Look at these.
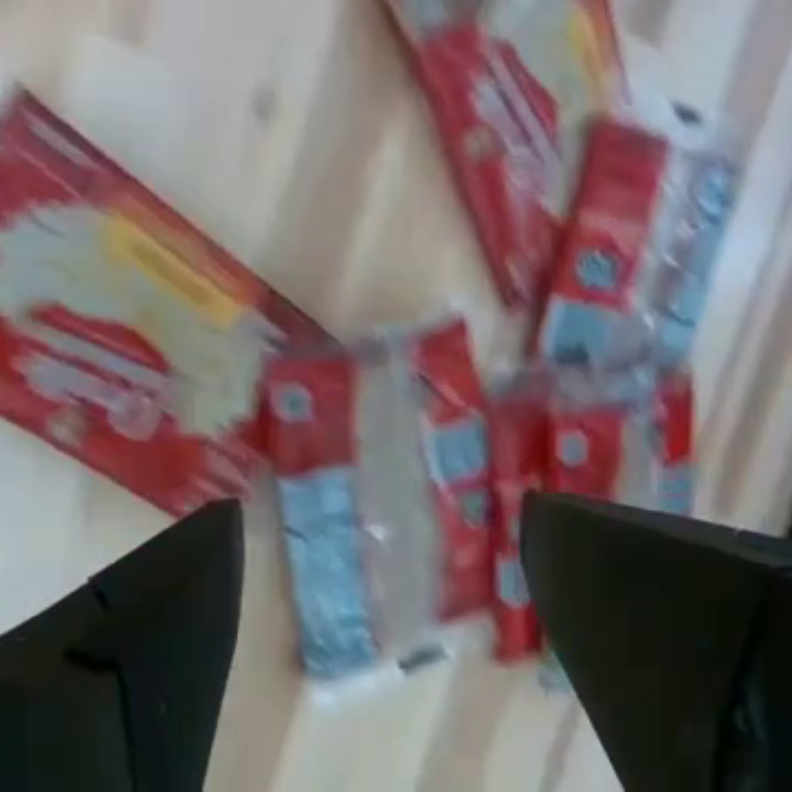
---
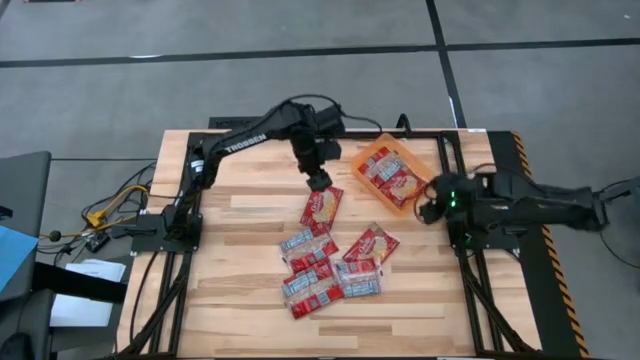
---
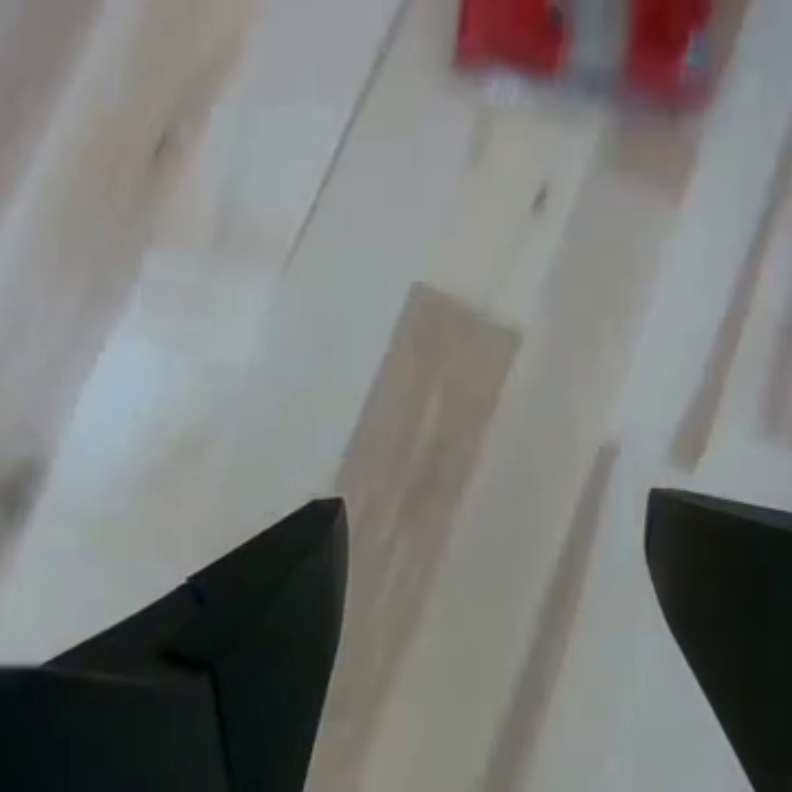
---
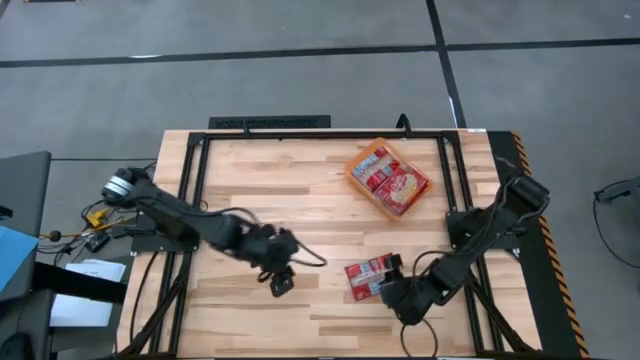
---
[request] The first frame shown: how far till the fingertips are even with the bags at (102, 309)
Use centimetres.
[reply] About 18.6 cm
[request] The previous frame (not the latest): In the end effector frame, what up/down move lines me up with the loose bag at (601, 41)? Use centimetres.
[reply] Up 9.7 cm
